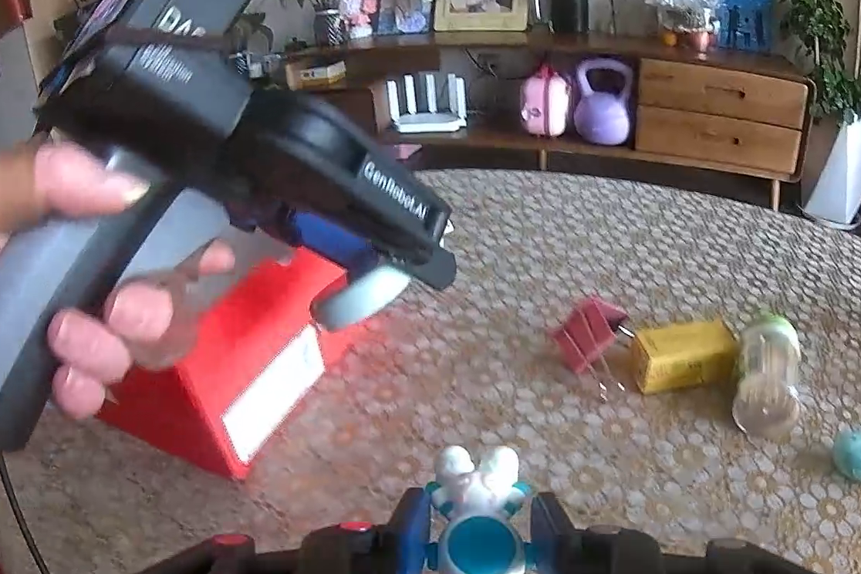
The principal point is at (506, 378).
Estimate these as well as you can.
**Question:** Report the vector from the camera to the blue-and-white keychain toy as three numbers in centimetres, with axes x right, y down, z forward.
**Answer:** [-0.1, 4.3, 12.8]

